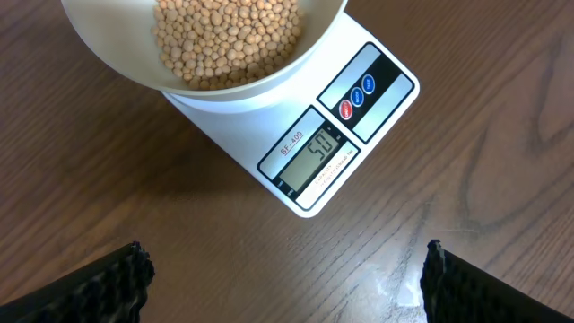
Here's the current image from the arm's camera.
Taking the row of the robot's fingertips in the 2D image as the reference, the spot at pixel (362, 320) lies below it.
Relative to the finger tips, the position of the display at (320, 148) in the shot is higher.
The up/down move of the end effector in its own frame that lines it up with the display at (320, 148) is 2.3 centimetres down.
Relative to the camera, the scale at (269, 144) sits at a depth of 23.5 centimetres.
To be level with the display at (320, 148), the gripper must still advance 14.8 centimetres.
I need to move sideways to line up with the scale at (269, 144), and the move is 1.6 centimetres left.
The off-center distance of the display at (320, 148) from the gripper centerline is 2.5 centimetres right.
